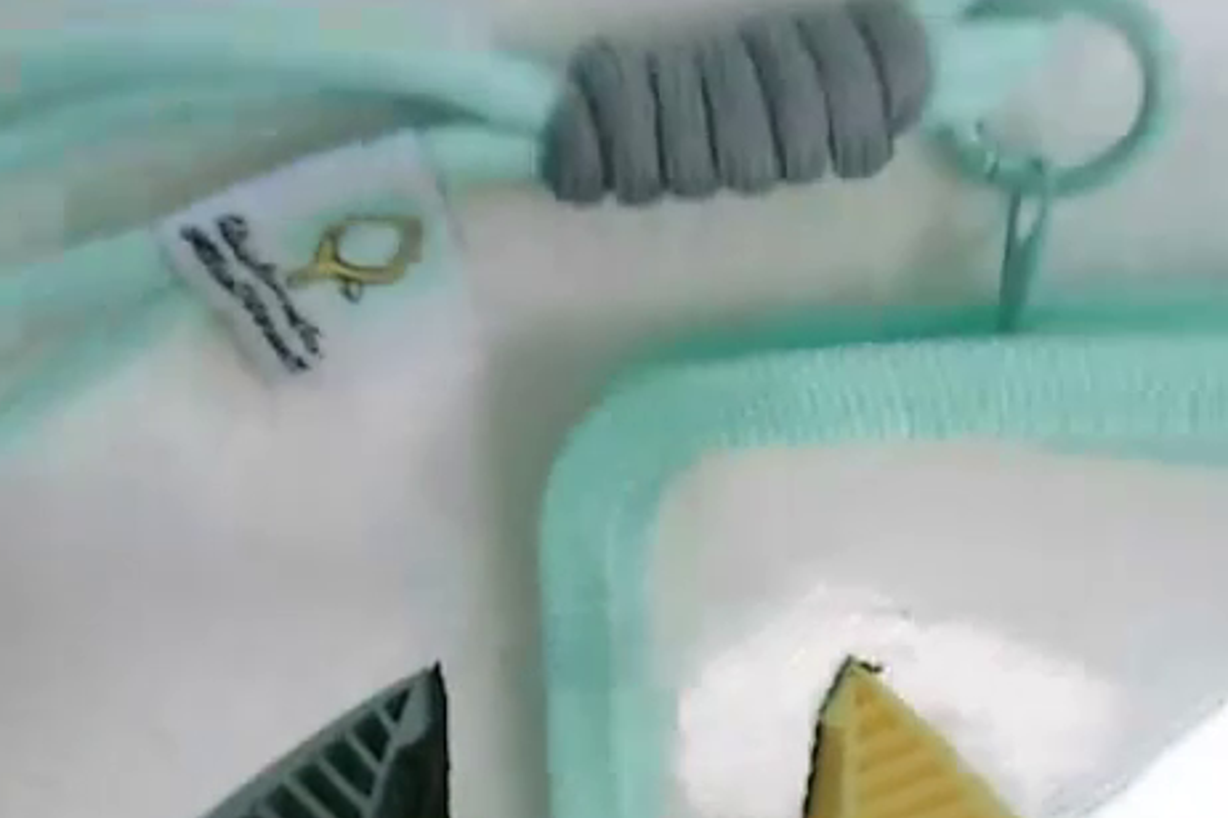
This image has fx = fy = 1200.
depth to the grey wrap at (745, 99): 13.6 centimetres
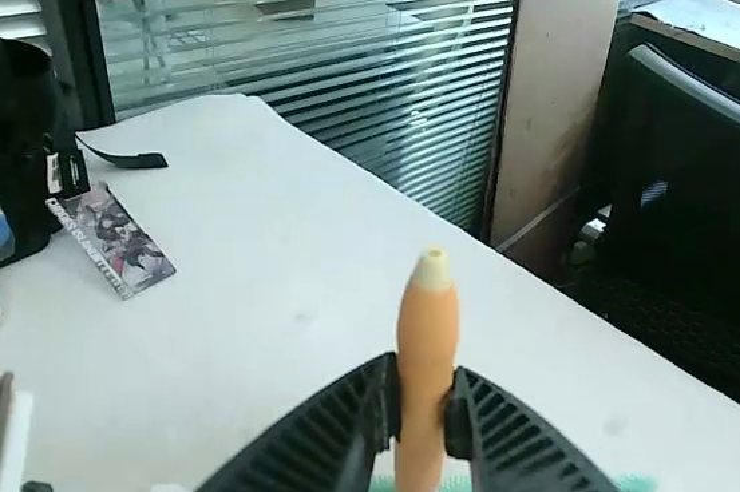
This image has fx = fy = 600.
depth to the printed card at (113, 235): 49.5 centimetres
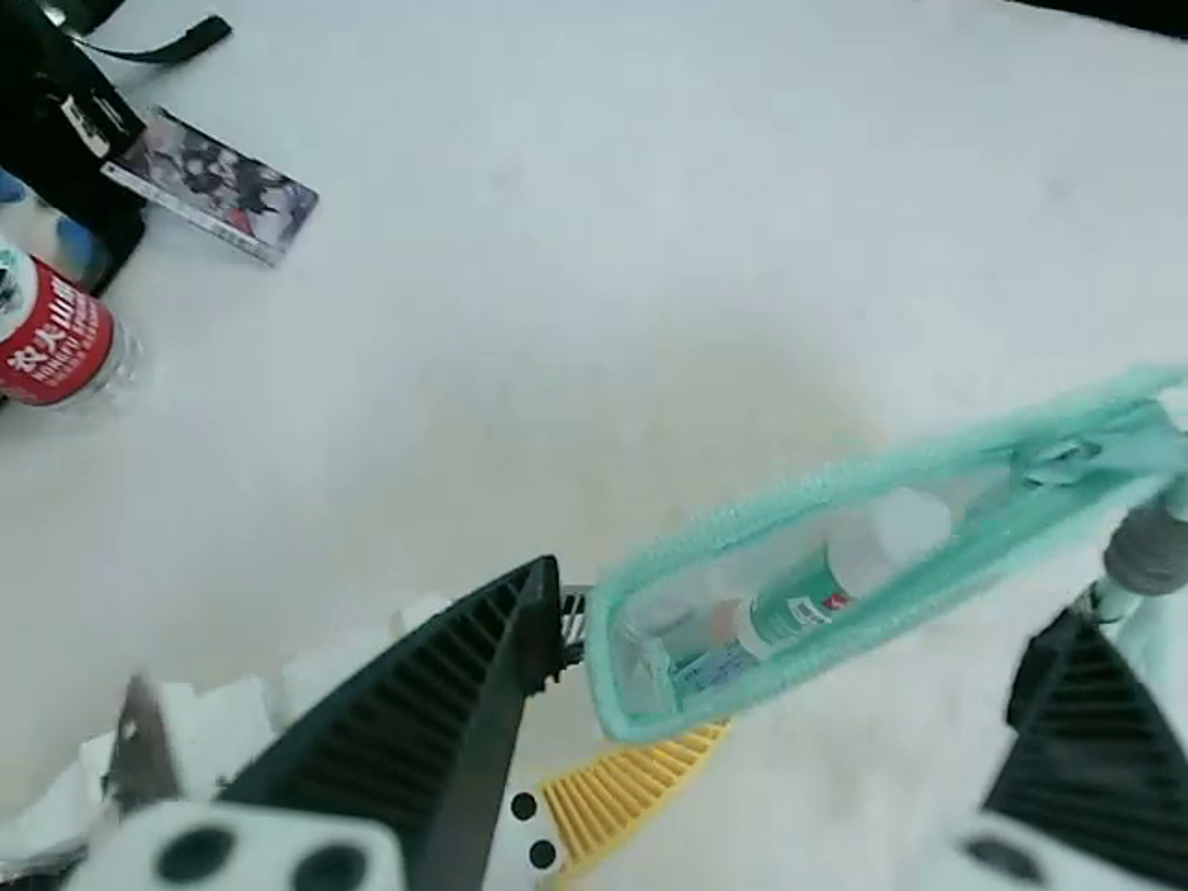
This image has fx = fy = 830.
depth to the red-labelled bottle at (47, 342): 38.6 centimetres
